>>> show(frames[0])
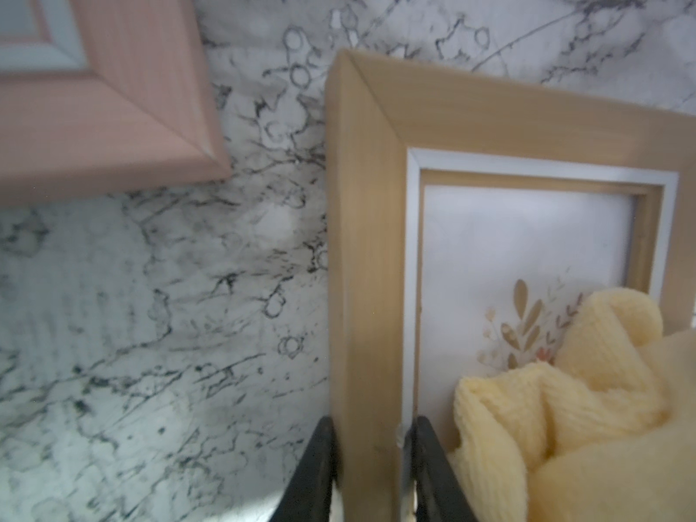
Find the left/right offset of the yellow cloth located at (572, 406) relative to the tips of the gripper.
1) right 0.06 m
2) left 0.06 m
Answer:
1) right 0.06 m
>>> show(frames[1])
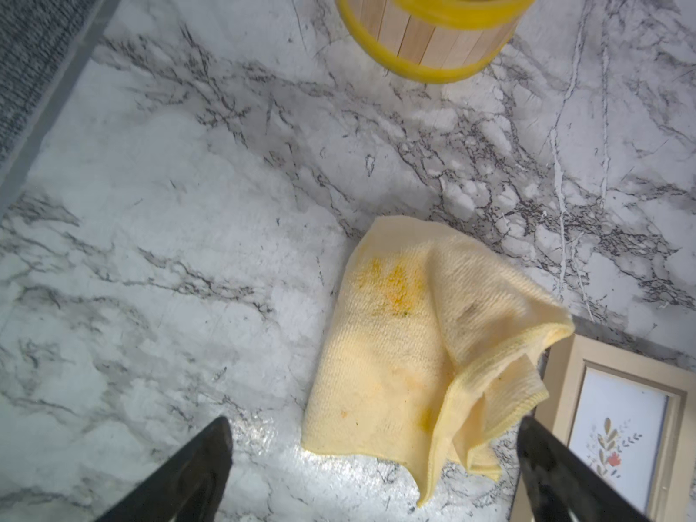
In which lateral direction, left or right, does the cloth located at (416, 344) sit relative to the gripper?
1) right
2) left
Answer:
1) right
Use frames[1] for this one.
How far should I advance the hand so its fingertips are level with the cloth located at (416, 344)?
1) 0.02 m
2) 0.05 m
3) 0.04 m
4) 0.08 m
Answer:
4) 0.08 m
